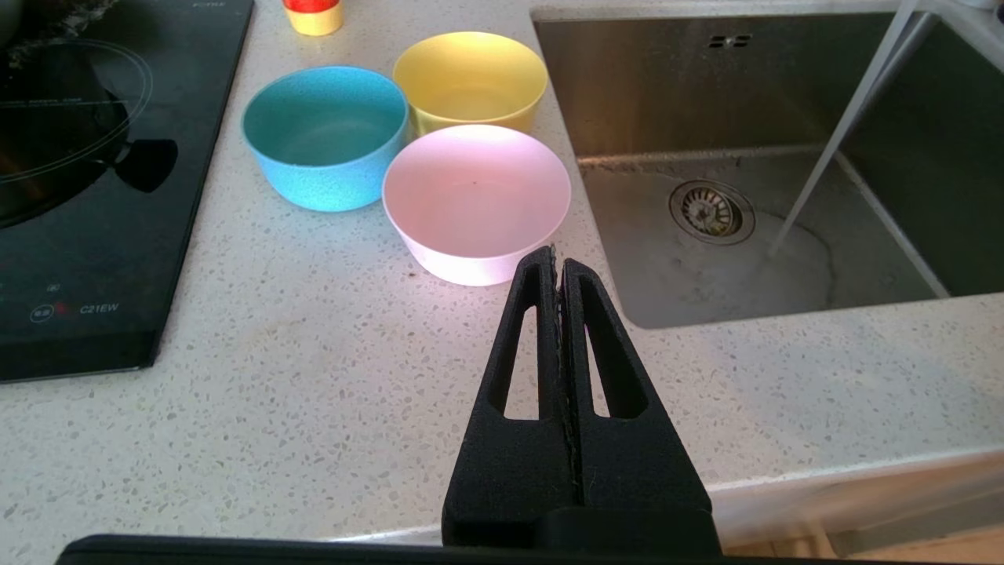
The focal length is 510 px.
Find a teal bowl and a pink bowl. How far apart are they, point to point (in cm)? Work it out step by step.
Teal bowl: at (325, 133), depth: about 40.8 cm
Pink bowl: at (477, 199), depth: about 37.3 cm
Difference across the image: about 13.6 cm
Depth difference = 40.8 - 37.3 = 3.5 cm
Straight-line distance = sqrt(difference across the image^2 + depth difference^2) = sqrt(13.6^2 + 3.5^2) = 14.0 cm
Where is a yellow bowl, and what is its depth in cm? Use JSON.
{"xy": [469, 78], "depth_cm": 45.0}
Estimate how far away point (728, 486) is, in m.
0.276
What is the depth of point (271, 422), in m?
0.286
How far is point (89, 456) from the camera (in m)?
0.273
